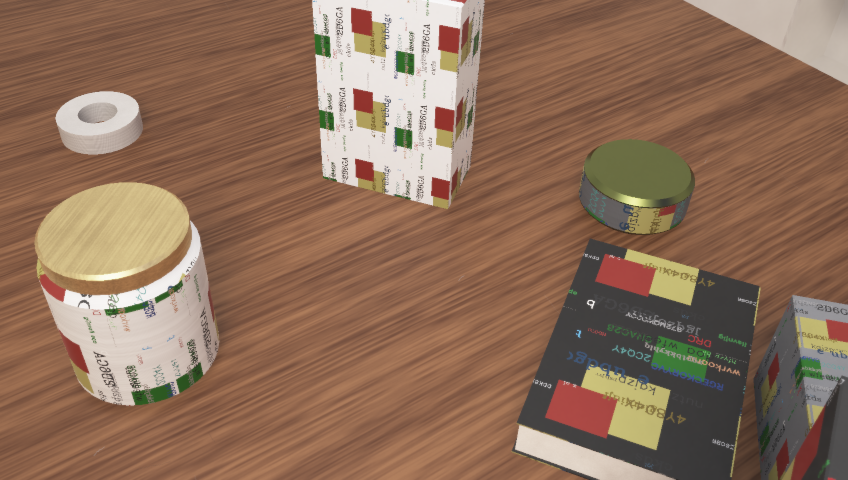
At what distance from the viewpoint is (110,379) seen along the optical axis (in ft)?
1.592

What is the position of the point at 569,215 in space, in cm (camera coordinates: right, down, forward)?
(11.4, -1.9, 65.5)

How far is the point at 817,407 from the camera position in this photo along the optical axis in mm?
426

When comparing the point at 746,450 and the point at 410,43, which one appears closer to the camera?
the point at 746,450

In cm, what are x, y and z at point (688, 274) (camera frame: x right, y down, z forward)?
(17.9, 2.3, 56.8)

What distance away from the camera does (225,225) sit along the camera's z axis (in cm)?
63.3

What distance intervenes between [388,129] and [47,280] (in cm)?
26.7

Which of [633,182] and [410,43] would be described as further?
[633,182]

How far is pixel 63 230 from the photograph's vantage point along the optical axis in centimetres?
46.1

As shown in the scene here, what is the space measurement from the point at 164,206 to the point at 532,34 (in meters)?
0.511

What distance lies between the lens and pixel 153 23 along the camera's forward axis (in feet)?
2.833

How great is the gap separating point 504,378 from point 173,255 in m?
0.218

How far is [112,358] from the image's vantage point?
472 millimetres

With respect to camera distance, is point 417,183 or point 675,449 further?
point 417,183

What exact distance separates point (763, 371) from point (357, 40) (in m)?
0.345

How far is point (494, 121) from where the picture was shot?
2.459 ft

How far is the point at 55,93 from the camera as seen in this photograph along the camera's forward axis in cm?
76.1
